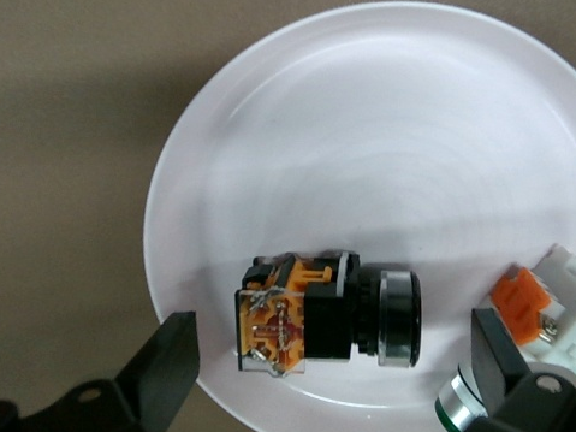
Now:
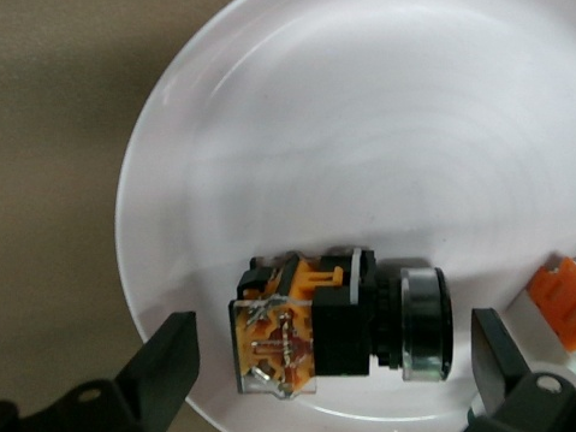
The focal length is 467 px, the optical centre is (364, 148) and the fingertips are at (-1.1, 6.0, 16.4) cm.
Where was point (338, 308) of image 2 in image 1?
[326, 300]
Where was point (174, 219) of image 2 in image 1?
[192, 221]
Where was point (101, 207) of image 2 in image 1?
[129, 208]
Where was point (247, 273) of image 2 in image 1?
[250, 269]
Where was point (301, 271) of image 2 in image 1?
[296, 269]
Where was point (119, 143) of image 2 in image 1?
[150, 155]
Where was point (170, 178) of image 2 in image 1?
[190, 186]
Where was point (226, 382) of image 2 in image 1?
[229, 362]
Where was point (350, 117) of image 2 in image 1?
[344, 141]
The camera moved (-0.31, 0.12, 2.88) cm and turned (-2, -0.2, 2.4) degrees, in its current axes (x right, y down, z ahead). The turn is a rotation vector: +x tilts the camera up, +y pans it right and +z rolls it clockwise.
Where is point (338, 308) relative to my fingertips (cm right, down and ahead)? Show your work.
Same point in image 1: (326, 300)
Lens distortion: small
With the camera's turn undone = (326, 300) rotated by (2, 0.2, -2.4) degrees = (334, 284)
Parallax in y = 284 - 308 = -24 px
Pixels from centre = 284 - 148 = 136 px
Depth = (focal length * move down - pixels from centre * move ahead) / parallax = (467 * 0.12 - 136 * 2.88) / (-24) = (56.04 - 391.68) / (-24) = -335.64 / (-24) = 14.0 cm
Right of the camera = (x - centre x) * depth / focal length = (338 - 364) * 14.0 / 467 = -0.8 cm
Down from the camera = (y - centre y) * depth / focal length = (308 - 148) * 14.0 / 467 = 4.8 cm
From the fingertips = (right, down, depth) - fingertips = (-0.8, 4.8, 14.0) - (-1.1, 6.0, 16.4) = (0.3, -1.2, -2.4) cm
Would the fingertips close on that exact spot? maybe
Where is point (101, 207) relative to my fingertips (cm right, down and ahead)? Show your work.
Same point in image 1: (129, 208)
Lens distortion: small
With the camera's turn undone = (129, 208) rotated by (2, 0.2, -2.4) degrees = (134, 201)
Parallax in x = 134 - 101 = 33 px
Pixels from centre = 134 - 364 = -230 px
Depth = (focal length * move right - pixels from centre * move ahead) / parallax = (467 * (-0.31) - (-230) * 2.88) / 33 = (-144.77 - (-662.4)) / 33 = 517.63 / 33 = 15.7 cm
Right of the camera = (x - centre x) * depth / focal length = (101 - 364) * 15.7 / 467 = -8.8 cm
Down from the camera = (y - centre y) * depth / focal length = (207 - 148) * 15.7 / 467 = 2.0 cm
From the fingertips = (right, down, depth) - fingertips = (-8.8, 2.0, 15.7) - (-1.1, 6.0, 16.4) = (-7.7, -4.0, -0.7) cm
Would the fingertips close on that exact spot? no
